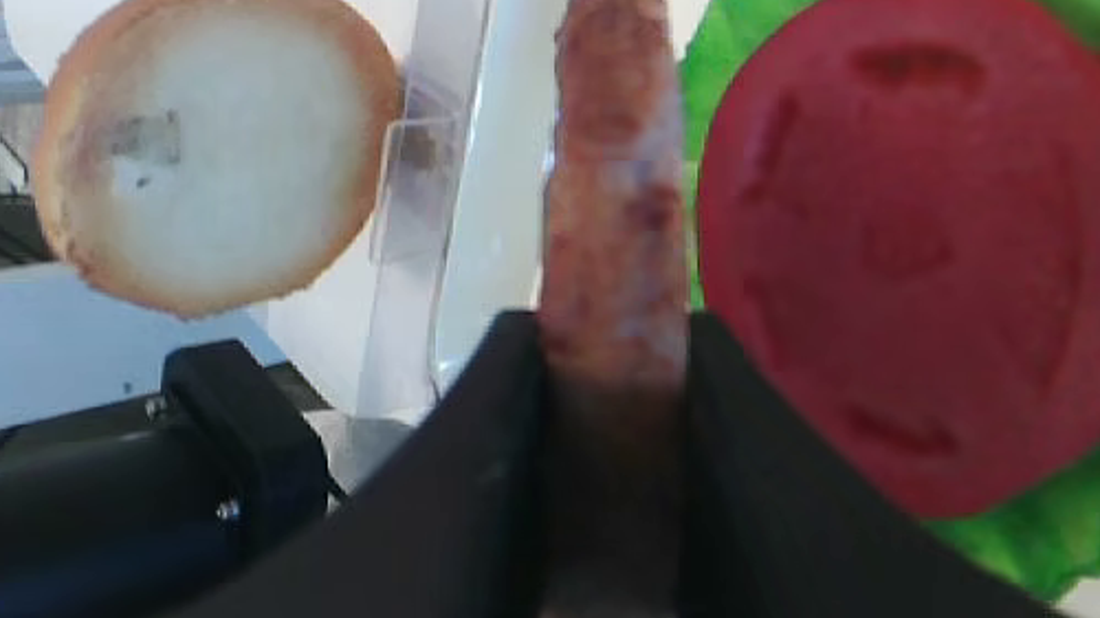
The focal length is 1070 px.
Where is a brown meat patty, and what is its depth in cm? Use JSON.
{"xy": [614, 152], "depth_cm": 10.5}
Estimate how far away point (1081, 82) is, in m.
0.144
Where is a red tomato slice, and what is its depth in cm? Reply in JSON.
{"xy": [936, 262], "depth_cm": 16.2}
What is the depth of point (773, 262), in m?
0.185
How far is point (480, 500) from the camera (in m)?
0.079
